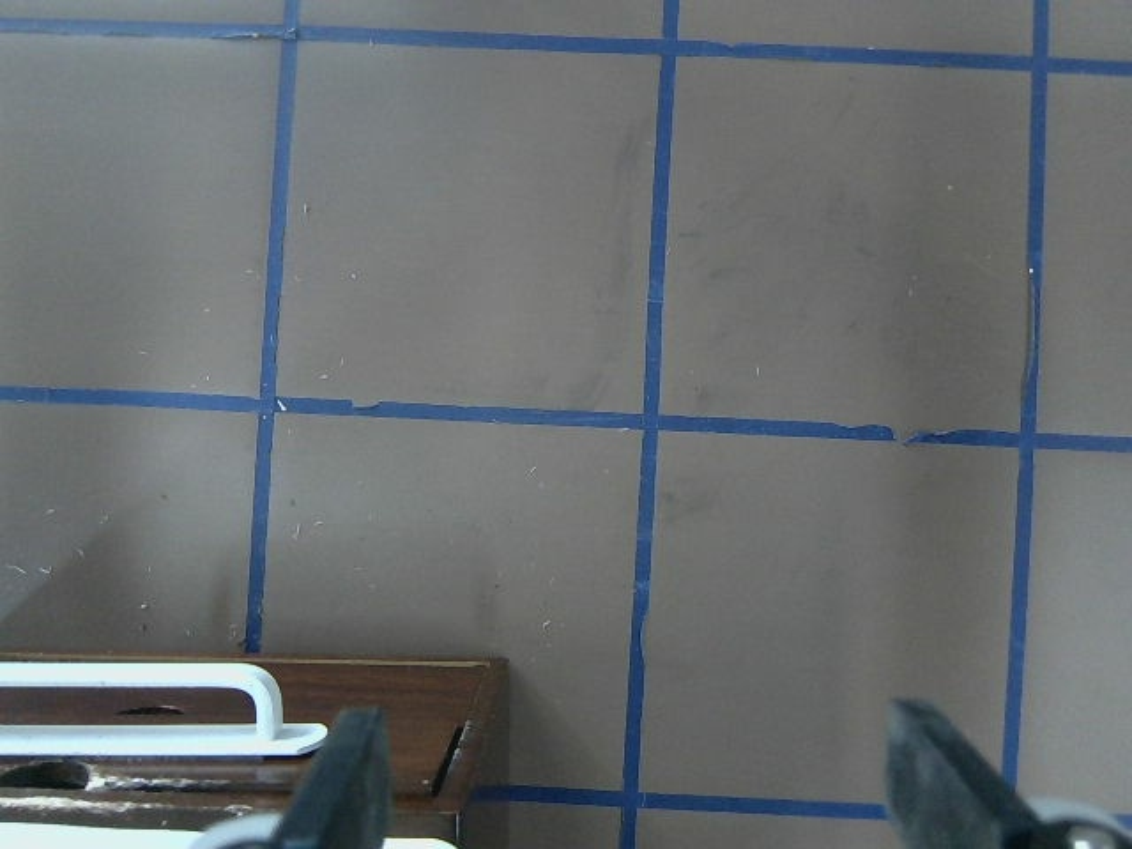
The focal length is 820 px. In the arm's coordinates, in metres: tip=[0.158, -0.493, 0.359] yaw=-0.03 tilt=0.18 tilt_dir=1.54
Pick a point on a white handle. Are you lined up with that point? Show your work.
White handle: pixel (273, 738)
Going straight down, the gripper lands at: (596, 560)
Gap right in the picture: about -0.156 m
Gap up in the picture: about -0.068 m
Picture right, in the arm's axes = (cos(yaw), sin(yaw)) = (cos(-0.03), sin(-0.03)) = (1.000, -0.030)
Picture up, in the arm's axes = (-sin(yaw), cos(yaw)) = (0.030, 1.000)
Move = gap right * picture right + gap up * picture up = -0.156 * (1.000, -0.030) + (-0.068) * (0.030, 1.000) = (-0.158, -0.063) m
Goal = tip + move = (0.158, -0.493) + (-0.158, -0.063) = (0.000, -0.556) m
Length of the move = sqrt((-0.158)^2 + (-0.063)^2) = 0.170 m
Lined up (within 0.02 m)? 0.170 >= 0.02, so no
